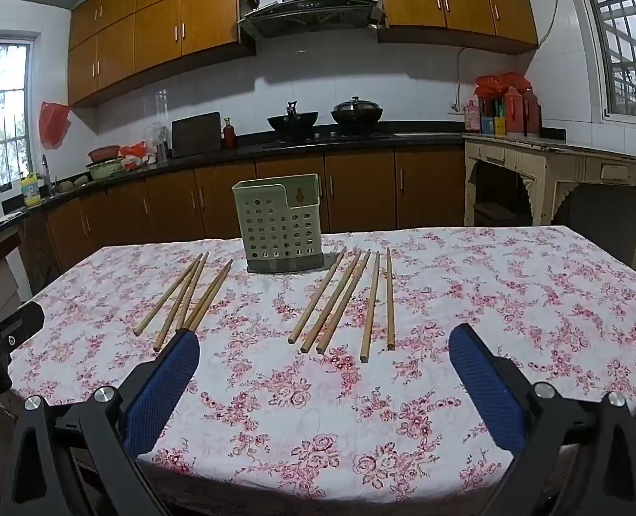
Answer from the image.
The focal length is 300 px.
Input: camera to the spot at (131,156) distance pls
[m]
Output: Approximately 1.960 meters.
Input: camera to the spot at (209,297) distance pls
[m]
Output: Approximately 0.421 meters.
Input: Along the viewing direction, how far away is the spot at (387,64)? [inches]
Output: Approximately 68.3 inches.
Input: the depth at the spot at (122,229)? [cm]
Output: Approximately 176.8 centimeters.
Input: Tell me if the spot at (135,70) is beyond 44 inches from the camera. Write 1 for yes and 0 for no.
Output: 1
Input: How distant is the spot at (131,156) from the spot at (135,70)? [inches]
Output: Approximately 27.8 inches.
